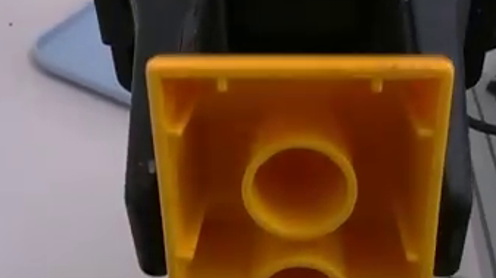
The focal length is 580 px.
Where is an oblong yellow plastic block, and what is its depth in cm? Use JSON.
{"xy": [300, 164], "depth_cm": 7.7}
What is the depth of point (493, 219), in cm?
57.5
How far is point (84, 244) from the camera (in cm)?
38.6
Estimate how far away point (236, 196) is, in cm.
8.0
